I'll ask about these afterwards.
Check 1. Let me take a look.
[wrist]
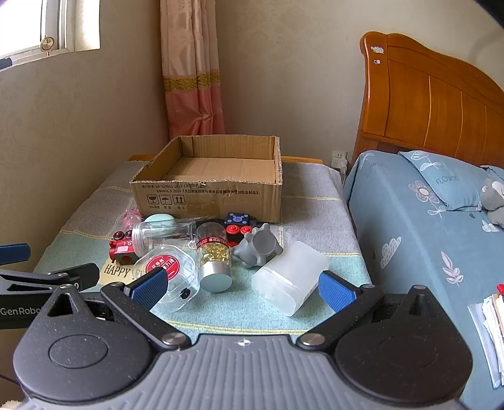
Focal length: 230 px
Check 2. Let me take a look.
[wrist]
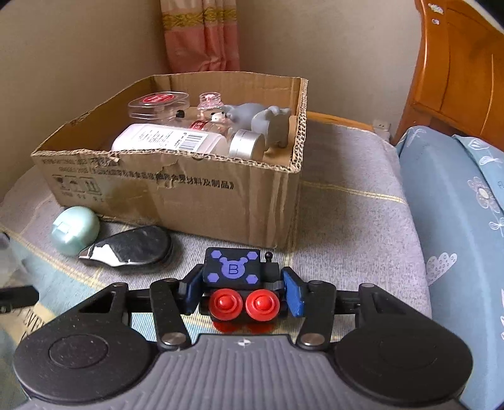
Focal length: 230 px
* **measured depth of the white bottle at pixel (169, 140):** 0.15 metres
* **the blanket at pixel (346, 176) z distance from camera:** 0.24 metres
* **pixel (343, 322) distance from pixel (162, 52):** 0.87 metres
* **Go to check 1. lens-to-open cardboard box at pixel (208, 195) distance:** 0.36 metres
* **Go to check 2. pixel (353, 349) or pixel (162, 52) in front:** pixel (353, 349)
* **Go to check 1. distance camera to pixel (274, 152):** 0.53 metres
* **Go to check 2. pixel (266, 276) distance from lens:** 0.13 metres
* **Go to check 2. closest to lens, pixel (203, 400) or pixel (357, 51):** pixel (203, 400)
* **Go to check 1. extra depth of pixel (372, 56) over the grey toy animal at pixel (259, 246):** 0.50 metres
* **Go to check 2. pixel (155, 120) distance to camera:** 0.25 metres
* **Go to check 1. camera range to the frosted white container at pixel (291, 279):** 0.25 metres
